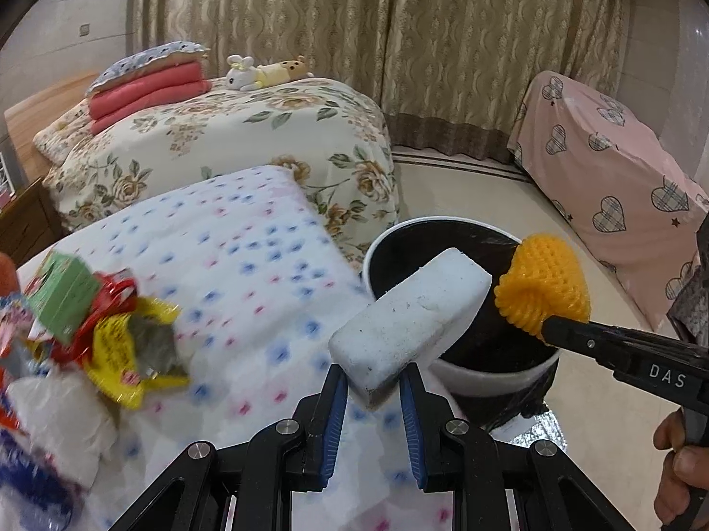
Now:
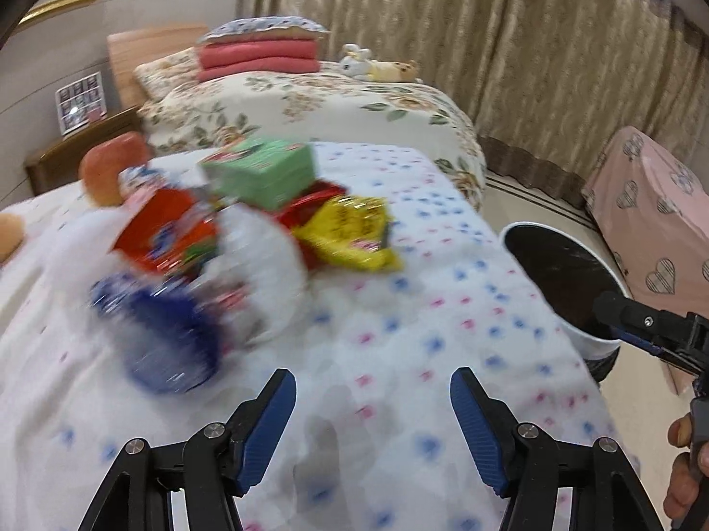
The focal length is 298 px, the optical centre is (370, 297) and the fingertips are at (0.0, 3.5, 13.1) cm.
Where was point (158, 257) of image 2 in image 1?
[11, 416]
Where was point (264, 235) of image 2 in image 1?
[40, 403]
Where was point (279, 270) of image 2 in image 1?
[63, 431]
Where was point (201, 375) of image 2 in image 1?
[64, 519]
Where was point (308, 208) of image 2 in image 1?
[89, 334]
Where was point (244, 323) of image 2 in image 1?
[69, 475]
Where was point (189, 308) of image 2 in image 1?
[28, 475]
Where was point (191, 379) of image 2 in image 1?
[59, 524]
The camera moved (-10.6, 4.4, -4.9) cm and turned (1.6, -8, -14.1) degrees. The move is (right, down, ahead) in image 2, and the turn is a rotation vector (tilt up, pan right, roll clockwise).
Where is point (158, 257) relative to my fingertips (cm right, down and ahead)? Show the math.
Match in image 1: (11, 416)
Lens distortion: too large to triangulate
Estimated depth: about 13.7 cm
Right of the camera: about -12.1 cm
Down from the camera: about -2.2 cm
Offset = (right, down, depth) - fingertips = (-12.1, -2.2, 13.7) - (0.0, 3.5, 13.1) = (-12.1, -5.7, 0.6) cm
Between the fingers? no
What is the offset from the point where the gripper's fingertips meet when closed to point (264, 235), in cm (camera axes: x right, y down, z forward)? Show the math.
Match in image 1: (40, 403)
Lens distortion: too large to triangulate
Estimated depth: about 13.4 cm
Right of the camera: about -5.1 cm
Down from the camera: about -3.0 cm
Offset = (right, down, depth) - fingertips = (-5.1, -3.0, 13.4) - (0.0, 3.5, 13.1) = (-5.1, -6.5, 0.3) cm
Between the fingers? no
